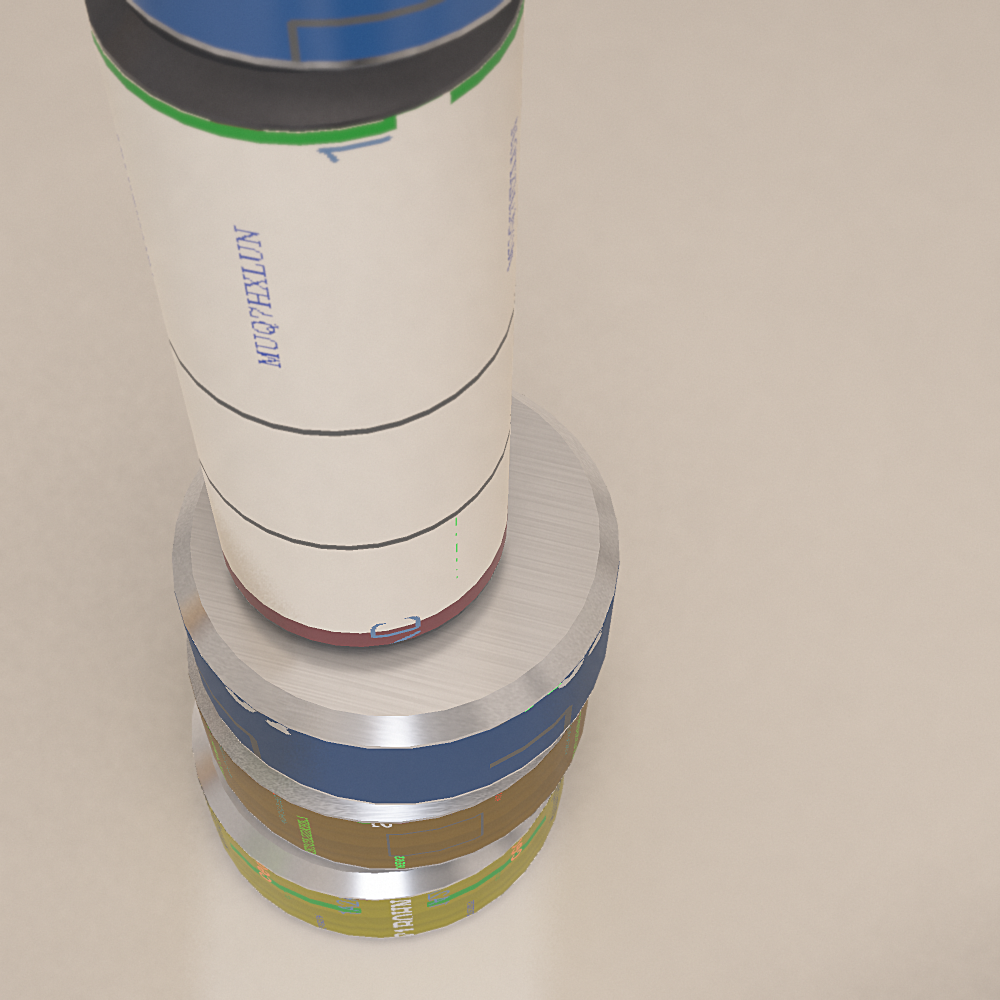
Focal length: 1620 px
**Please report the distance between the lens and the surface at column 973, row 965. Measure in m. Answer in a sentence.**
I'd say 0.368 m.

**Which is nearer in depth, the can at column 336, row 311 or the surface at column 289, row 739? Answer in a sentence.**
I'd say the can at column 336, row 311.

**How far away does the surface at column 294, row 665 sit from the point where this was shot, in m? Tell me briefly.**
Close to 0.289 m.

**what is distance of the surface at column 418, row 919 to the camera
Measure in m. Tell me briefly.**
Looks like 0.357 m.

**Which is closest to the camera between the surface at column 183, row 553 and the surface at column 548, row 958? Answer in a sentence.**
The nearer one is the surface at column 183, row 553.

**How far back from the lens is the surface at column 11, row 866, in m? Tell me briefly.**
0.377 m from the camera.

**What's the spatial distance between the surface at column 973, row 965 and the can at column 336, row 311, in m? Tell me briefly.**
Close to 0.243 m.

